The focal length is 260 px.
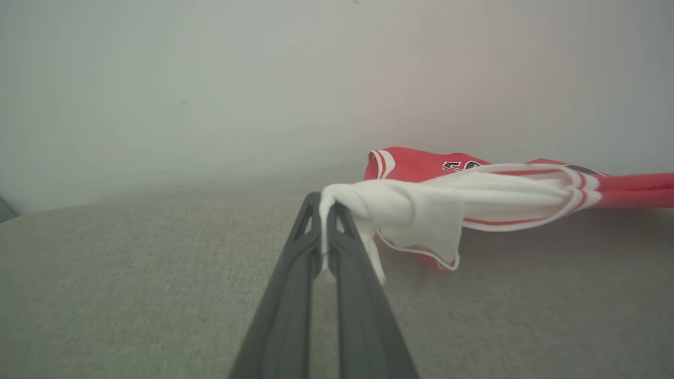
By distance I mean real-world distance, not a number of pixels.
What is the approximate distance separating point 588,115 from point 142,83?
0.640 metres

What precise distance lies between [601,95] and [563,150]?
92mm

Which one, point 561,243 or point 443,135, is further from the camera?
point 443,135

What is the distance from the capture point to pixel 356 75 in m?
0.337

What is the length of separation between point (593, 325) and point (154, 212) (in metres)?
0.367

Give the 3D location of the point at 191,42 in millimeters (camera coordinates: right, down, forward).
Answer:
(-175, -168, 311)

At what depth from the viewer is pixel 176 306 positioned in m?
0.169

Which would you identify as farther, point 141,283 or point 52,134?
point 52,134

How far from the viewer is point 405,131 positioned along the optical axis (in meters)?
0.385

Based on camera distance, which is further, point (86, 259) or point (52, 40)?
point (52, 40)

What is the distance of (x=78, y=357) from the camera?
0.139 m

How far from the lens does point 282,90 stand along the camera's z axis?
0.347 m

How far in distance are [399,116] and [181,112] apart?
1.014 feet

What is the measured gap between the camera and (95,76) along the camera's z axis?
0.330 m

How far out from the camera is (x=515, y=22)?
303 mm

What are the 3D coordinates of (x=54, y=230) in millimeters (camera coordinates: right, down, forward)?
(-254, 45, 222)

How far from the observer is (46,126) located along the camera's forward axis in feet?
1.211
